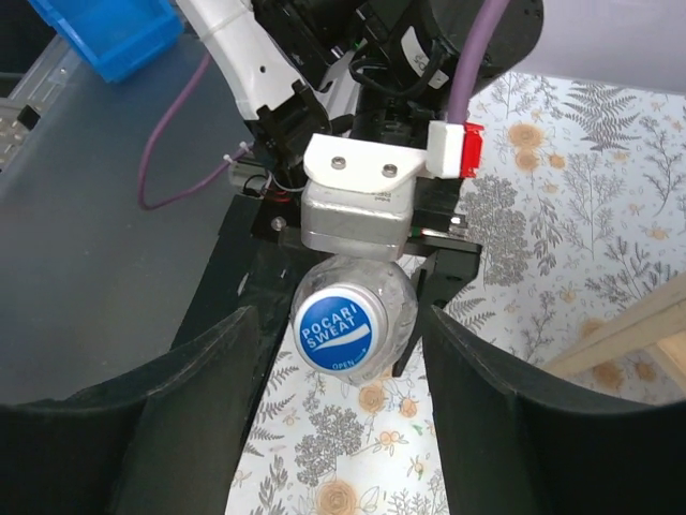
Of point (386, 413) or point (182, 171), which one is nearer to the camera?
point (386, 413)

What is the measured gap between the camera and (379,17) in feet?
0.681

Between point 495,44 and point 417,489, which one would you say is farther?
point 417,489

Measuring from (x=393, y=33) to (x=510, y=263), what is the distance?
1.189 feet

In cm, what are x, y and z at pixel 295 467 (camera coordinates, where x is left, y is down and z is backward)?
(4.9, 21.0, -43.0)

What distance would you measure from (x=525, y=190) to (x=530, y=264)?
104 mm

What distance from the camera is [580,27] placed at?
0.589 metres

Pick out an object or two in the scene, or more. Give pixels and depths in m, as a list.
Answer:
- blue cap (341, 330): 0.138 m

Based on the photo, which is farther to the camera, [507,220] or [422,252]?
[507,220]

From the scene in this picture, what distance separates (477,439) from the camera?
8.9cm

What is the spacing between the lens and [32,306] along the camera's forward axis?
53.6 centimetres

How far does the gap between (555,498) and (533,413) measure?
0.012 meters

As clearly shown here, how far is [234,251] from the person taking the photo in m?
0.539

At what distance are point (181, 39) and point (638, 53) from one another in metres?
0.718

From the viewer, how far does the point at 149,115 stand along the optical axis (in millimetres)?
653

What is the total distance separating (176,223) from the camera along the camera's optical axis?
0.566 m

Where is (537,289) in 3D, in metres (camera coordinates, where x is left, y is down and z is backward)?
(-0.224, 0.031, -0.484)

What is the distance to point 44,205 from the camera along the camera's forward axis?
23.66 inches
